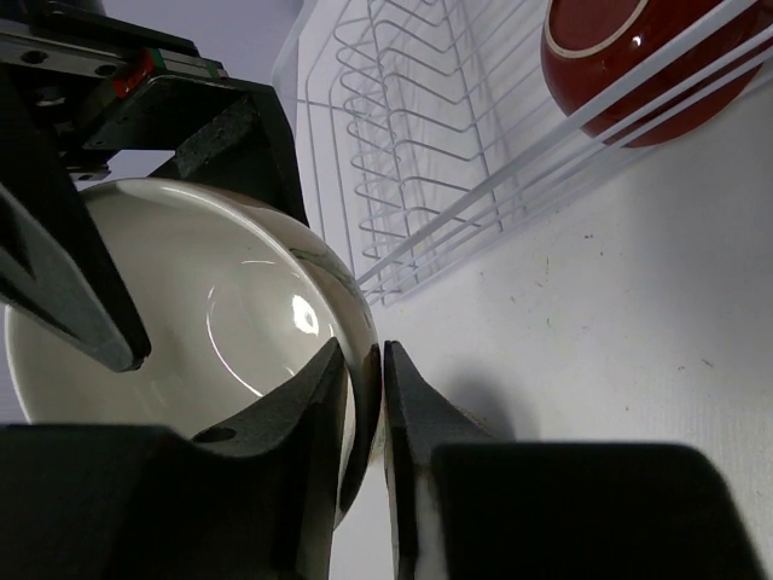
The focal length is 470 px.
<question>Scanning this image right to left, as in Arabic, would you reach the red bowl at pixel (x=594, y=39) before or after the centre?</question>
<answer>before</answer>
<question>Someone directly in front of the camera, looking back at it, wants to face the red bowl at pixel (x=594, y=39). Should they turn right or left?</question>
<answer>left</answer>
